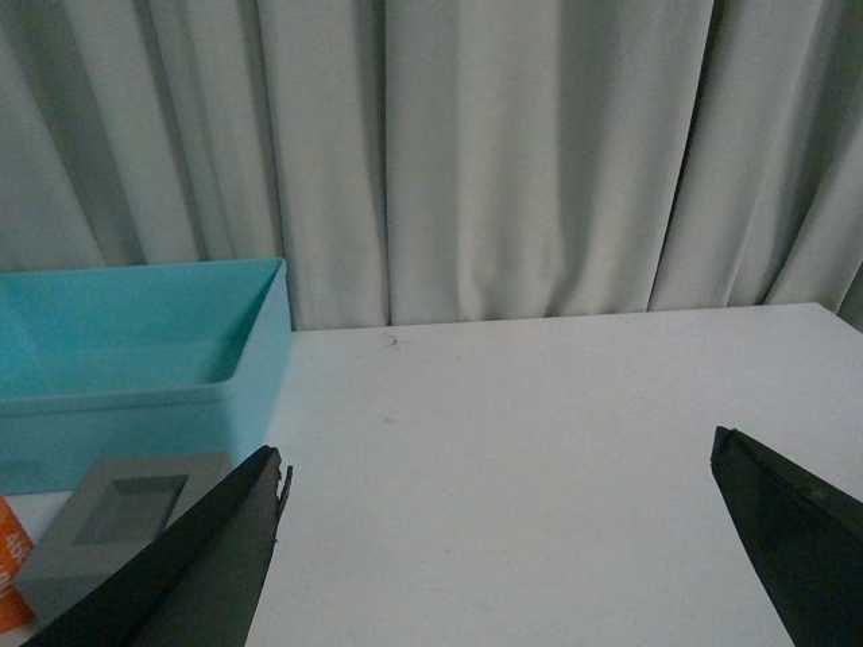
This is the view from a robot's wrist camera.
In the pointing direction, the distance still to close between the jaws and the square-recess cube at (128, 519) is sixteen centimetres.
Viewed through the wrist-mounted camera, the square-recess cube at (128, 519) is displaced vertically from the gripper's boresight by twenty centimetres down.
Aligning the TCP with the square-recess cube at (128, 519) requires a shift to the left.
